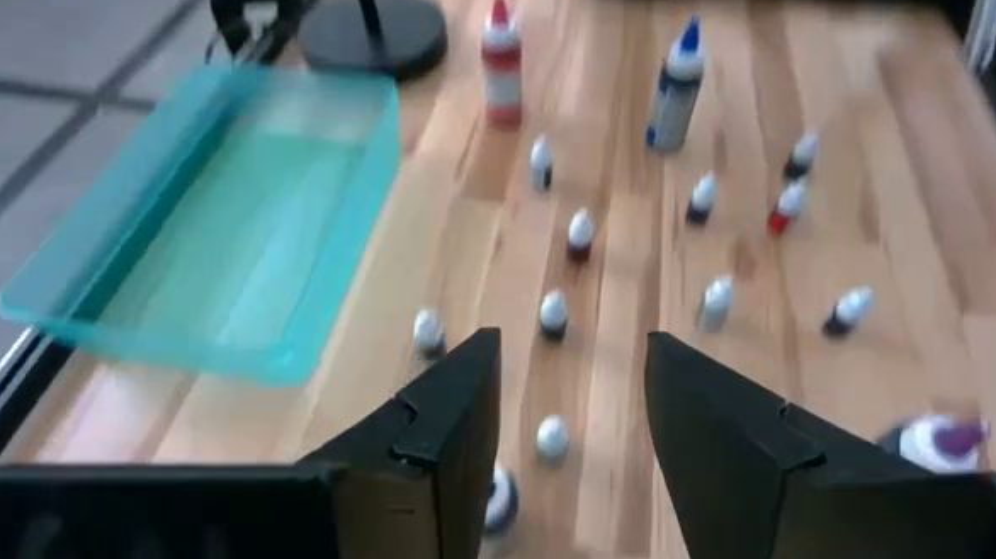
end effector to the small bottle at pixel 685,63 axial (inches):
14.3
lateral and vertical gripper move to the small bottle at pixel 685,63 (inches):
right: 4.3 / up: 2.2
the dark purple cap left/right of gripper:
right
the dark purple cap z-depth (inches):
9.8
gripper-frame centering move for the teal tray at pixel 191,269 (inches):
left: 11.0 / down: 3.7
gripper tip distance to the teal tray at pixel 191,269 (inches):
16.7
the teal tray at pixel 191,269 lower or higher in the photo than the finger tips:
higher
